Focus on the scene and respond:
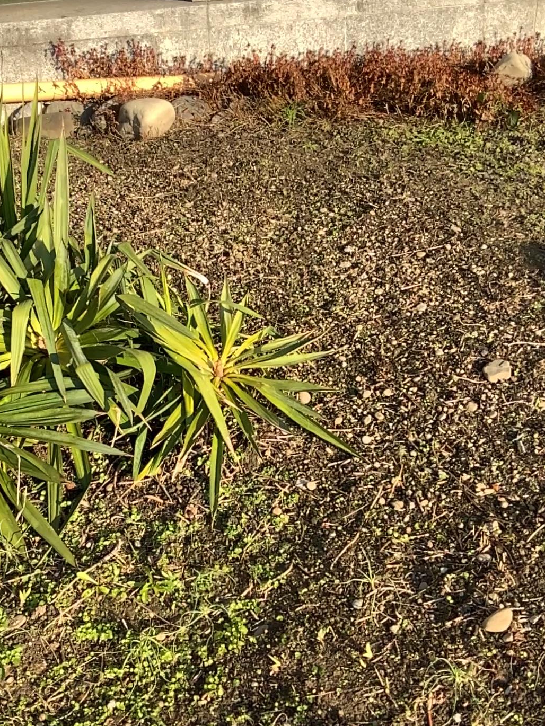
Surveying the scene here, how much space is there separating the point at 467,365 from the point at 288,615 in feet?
3.55

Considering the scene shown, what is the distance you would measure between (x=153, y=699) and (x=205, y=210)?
8.35 ft

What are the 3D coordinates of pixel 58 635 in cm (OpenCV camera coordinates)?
(-44, 56, 170)

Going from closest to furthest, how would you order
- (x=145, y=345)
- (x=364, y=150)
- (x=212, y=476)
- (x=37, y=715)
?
(x=37, y=715)
(x=212, y=476)
(x=145, y=345)
(x=364, y=150)

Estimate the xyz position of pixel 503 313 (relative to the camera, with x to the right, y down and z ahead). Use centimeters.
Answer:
(75, -16, 279)

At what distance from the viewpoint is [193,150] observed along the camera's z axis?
459 centimetres

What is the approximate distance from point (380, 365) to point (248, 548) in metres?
0.84

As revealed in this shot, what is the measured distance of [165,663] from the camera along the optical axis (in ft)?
5.38

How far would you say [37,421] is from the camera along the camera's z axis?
2114 mm

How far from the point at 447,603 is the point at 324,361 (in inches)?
39.8

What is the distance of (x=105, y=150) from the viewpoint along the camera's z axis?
4672 mm

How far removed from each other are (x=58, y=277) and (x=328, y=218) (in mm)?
1653

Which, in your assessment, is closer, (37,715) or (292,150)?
(37,715)

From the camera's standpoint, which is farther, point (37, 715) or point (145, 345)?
point (145, 345)

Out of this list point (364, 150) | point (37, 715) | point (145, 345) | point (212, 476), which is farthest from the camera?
point (364, 150)

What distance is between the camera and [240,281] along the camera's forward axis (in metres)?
3.06

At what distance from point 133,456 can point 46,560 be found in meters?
0.36

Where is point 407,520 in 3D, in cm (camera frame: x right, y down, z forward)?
(31, 36, 193)

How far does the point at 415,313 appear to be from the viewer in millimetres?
2814

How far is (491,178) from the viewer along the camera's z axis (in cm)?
403

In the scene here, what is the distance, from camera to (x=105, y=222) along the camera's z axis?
3614 mm

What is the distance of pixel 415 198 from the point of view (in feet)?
12.4
